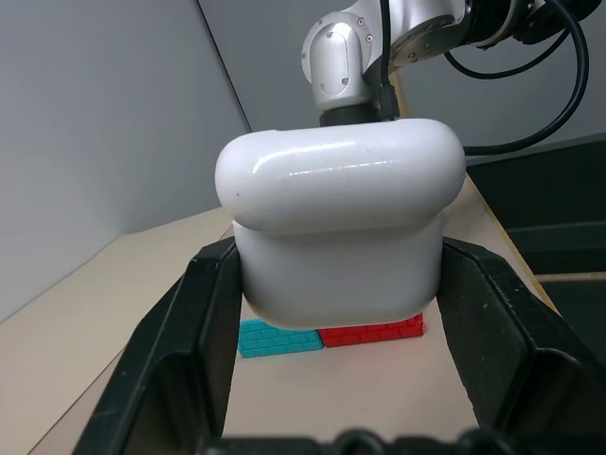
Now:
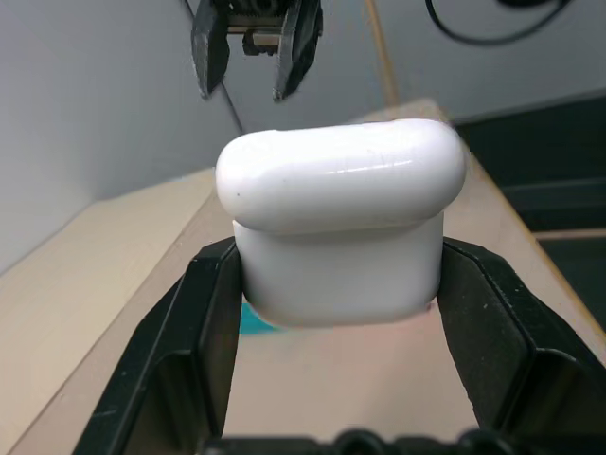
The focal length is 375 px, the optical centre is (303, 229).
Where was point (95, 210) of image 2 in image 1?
[122, 242]
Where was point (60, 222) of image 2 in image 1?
[89, 252]
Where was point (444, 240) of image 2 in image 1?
on the gripper
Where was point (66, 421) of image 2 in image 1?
[76, 434]
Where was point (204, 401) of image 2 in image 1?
on the gripper
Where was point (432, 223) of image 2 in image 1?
on the gripper
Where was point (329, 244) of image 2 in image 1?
moved
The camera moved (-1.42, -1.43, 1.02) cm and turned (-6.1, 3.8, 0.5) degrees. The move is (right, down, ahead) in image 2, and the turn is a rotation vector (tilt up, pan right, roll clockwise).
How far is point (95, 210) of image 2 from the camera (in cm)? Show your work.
In image 1: (122, 242)
Lens distortion: small
Corrected for the turn = (122, 242) rotated by (6.1, -3.8, -0.5) degrees = (90, 204)
Disparity in y = 204 − 210 = -6 px, too small to triangulate
Depth by eye ≈ 80.6 cm
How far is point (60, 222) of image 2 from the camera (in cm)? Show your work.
In image 1: (89, 252)
Lens distortion: small
Corrected for the turn = (89, 252) rotated by (6.1, -3.8, -0.5) degrees = (55, 214)
Disparity in y = 214 − 222 = -8 px, too small to triangulate
Depth by eye ≈ 76.3 cm
